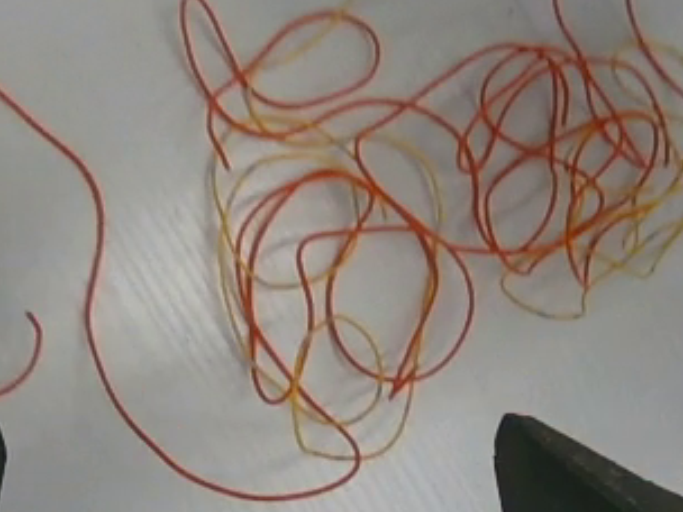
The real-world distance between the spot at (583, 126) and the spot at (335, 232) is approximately 5 in.
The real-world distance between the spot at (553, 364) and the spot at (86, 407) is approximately 8 in.
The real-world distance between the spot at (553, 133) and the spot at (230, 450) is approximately 7 in.
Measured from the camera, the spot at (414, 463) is 14 in away.
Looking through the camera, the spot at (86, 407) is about 12 in away.
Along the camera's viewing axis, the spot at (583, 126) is 15 in out.
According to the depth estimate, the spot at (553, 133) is 15 in from the camera.
